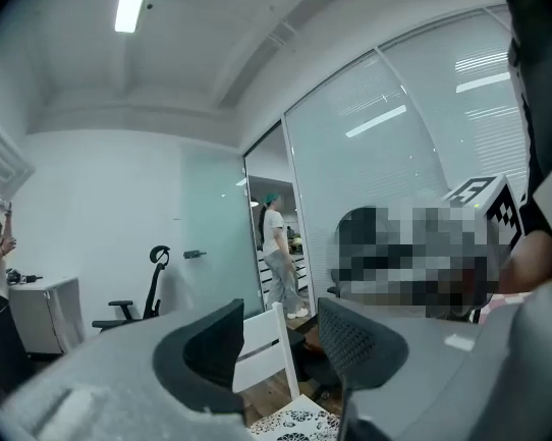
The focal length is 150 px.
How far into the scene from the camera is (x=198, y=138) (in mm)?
1866

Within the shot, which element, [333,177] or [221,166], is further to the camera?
[221,166]

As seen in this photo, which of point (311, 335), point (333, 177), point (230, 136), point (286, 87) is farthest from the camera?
point (230, 136)

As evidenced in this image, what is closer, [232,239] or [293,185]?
[293,185]

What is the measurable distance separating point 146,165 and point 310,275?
83.48 inches

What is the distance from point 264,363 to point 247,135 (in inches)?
96.95

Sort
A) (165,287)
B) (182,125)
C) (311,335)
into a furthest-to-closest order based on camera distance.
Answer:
(182,125) > (165,287) > (311,335)

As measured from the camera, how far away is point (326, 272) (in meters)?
1.165

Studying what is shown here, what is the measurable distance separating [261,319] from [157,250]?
115.6cm

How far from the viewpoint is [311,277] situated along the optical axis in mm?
1285

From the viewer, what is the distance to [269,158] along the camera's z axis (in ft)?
7.628

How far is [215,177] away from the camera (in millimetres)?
1926

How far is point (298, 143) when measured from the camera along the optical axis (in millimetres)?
1396

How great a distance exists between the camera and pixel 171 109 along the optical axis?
5.505 ft

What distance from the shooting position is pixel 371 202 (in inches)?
35.86

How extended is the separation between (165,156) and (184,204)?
2.168ft

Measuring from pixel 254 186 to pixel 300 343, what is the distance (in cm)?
226.2

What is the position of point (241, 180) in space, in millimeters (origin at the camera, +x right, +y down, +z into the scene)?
(-495, -580, 2169)

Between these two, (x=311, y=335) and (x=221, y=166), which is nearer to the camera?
(x=311, y=335)

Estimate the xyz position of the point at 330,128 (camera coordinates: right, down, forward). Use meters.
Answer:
(0.449, -0.766, 1.132)

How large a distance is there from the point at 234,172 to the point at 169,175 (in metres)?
0.871

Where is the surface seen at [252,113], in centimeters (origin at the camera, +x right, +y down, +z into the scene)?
(-36.0, -160.8, 203.4)

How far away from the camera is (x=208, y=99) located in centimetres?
209.5
